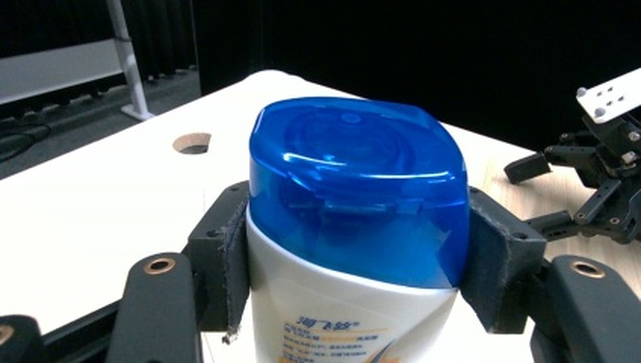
How far apart, point to point, are pixel (343, 204) and pixel (229, 100) in inches? Round it.
17
From pixel (611, 260), how far is pixel (35, 159) in inches? Round it.
68
What depth would a depth sensor at the camera report for pixel (611, 260) in inches? Round it.
11
Depth of pixel (197, 38) from the viewer in inches? Round it.
54
distance from pixel (197, 38) to pixel (144, 56) in inches? Round it.
30
Is it the case that pixel (144, 56) is closer to the camera than pixel (343, 204)? Write 1 for yes and 0 for no.
0
quick q: pixel (229, 100) farther from cam than pixel (35, 159)? Write 1 for yes and 0 for no.
0
